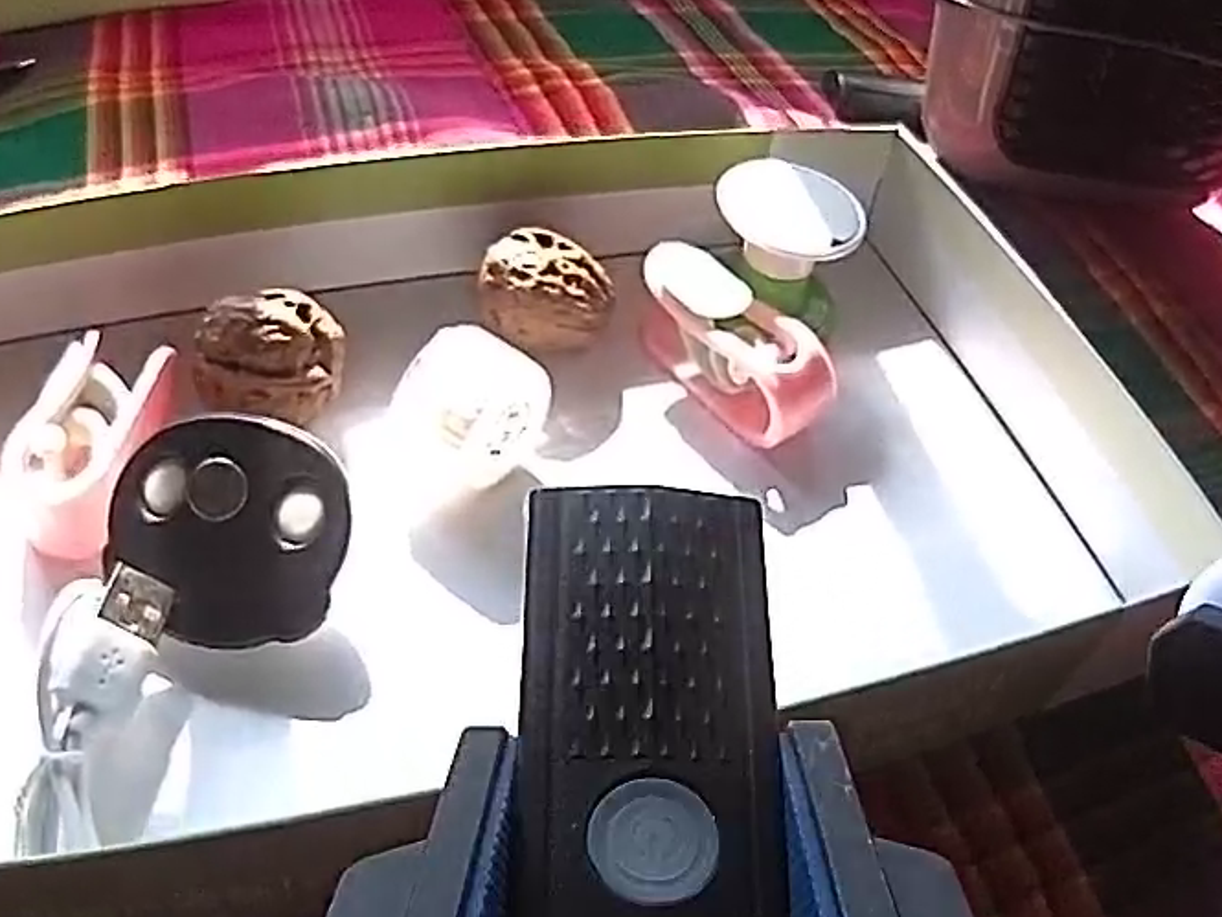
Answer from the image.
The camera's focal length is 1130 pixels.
Operator: What's the actual width across the pink tape holder?
Robot: 1.0 inches
Operator: From where this photo was taken, how far away is the box?
Robot: 9.9 inches
Operator: Tell me which of the black lamp and the black round gadget is more distant from the lens.
Robot: the black round gadget
Operator: What's farther from the viewpoint: the green-footed cup or the white roll?
Robot: the green-footed cup
Operator: Give the 3D distance separating the pink tape holder at (739, 362) and the black round gadget at (228, 546).
Robot: 4.3 inches
